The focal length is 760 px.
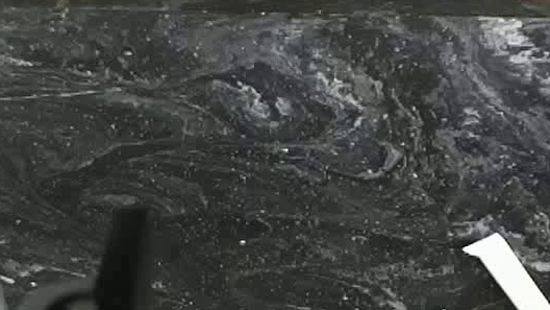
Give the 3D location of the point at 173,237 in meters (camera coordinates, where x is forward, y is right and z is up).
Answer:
(0.549, -0.074, -0.060)

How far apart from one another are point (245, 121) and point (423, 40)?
12.0cm

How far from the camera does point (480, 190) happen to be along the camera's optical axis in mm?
489

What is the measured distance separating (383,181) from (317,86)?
80 mm

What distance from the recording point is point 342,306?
564mm

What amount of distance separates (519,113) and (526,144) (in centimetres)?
2.3

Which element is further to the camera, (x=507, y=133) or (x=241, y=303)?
(x=241, y=303)

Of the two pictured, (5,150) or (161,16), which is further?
(5,150)

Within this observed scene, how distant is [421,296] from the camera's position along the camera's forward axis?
54.7 cm

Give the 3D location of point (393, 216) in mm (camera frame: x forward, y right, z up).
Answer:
(510, 77, -40)

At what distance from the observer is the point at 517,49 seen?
431mm

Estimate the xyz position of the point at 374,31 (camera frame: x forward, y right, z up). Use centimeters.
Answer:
(43.6, 5.5, 6.9)

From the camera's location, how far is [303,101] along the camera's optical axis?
468 mm

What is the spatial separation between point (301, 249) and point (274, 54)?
15.3 centimetres

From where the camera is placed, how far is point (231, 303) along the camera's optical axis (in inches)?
22.75

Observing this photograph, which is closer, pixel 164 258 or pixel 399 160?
pixel 399 160

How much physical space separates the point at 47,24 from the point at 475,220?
0.979 ft

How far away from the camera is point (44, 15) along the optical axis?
18.14 inches

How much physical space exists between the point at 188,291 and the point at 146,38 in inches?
8.34

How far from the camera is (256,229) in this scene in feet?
1.747

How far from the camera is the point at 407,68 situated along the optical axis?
44.6 centimetres
